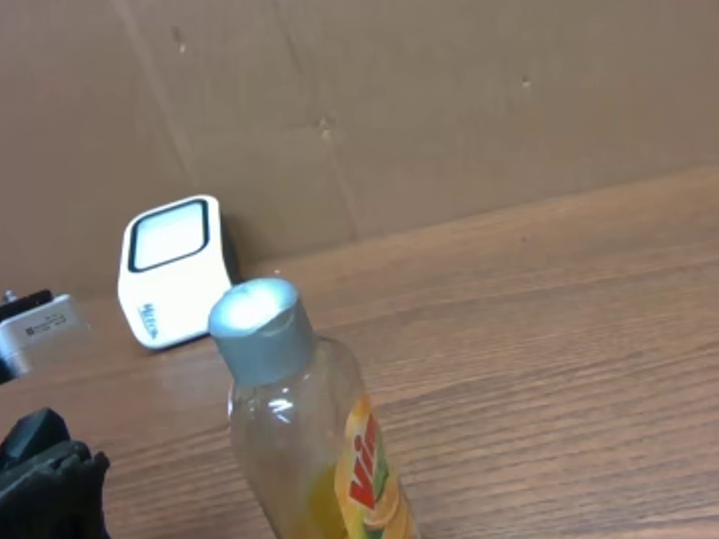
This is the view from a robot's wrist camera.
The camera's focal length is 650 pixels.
Tell me the distance from the viewpoint to the spot at (689, 179).
[A] 28 cm
[B] 55 cm
[B] 55 cm
Give the depth of the spot at (107, 189) relative to the camera.
[A] 70 cm
[B] 152 cm
[C] 103 cm
[D] 225 cm
[A] 70 cm
What distance separates the spot at (413, 533) from the camera?
[A] 27 cm
[B] 44 cm
[A] 27 cm
